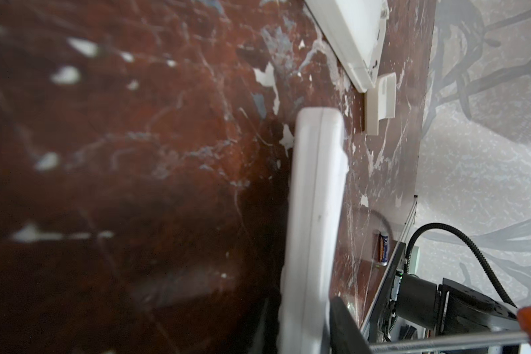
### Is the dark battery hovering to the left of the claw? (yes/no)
No.

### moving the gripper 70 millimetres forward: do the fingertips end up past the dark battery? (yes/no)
No.

